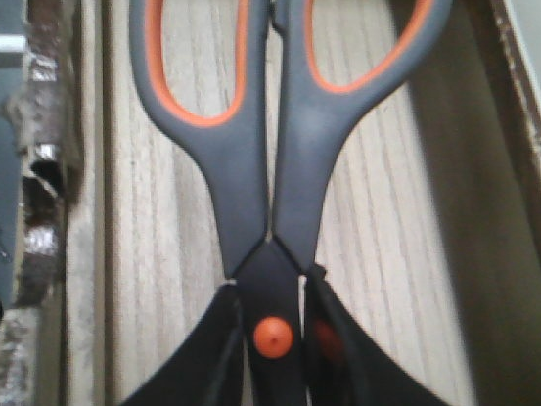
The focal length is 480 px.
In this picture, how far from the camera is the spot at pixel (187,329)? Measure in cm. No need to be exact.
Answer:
19 centimeters
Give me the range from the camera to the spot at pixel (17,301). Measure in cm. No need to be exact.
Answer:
12 centimeters
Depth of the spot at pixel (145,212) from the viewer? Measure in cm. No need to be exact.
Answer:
20 centimeters
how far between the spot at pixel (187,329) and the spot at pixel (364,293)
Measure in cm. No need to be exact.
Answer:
8 centimeters
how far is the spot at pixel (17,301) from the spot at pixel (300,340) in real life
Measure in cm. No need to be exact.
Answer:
7 centimeters
